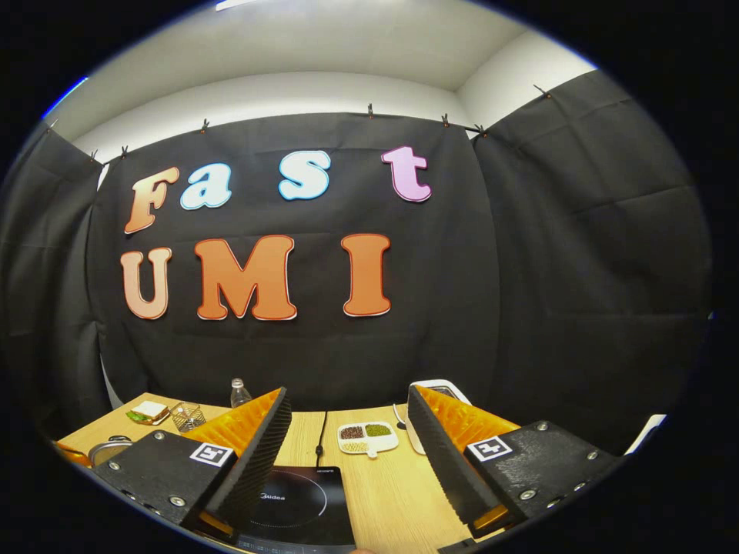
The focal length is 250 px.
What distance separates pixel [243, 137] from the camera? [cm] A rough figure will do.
Approximately 79 centimeters.
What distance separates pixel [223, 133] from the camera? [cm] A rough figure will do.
Approximately 78 centimeters.
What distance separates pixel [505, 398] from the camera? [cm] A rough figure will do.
Approximately 78 centimeters.
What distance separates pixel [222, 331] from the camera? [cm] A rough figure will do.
Approximately 73 centimeters.
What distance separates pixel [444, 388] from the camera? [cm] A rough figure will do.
Approximately 57 centimeters.
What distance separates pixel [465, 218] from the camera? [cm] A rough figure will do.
Approximately 94 centimeters.
